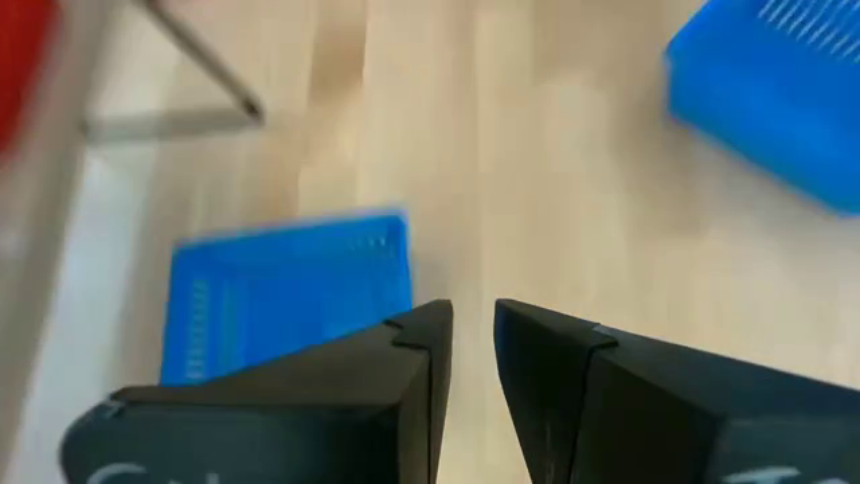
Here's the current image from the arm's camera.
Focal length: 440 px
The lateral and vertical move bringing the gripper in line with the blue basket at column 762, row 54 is 201 mm to the right and 77 mm up.
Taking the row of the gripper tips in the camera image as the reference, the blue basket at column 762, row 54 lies above it.
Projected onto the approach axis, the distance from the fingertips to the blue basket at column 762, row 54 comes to 207 mm.
